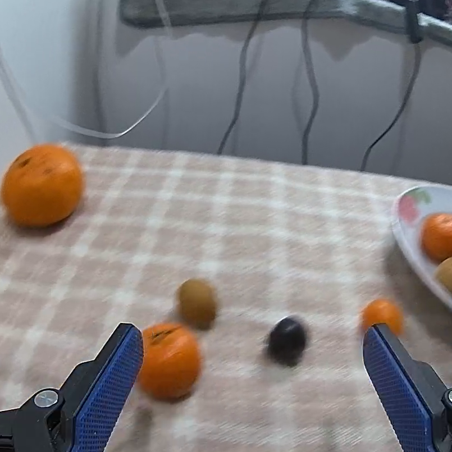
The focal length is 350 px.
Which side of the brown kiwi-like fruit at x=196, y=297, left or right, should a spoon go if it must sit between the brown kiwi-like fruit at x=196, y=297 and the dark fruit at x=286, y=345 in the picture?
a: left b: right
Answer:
b
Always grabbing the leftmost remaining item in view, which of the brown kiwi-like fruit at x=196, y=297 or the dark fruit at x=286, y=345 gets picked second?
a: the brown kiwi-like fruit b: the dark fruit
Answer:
b
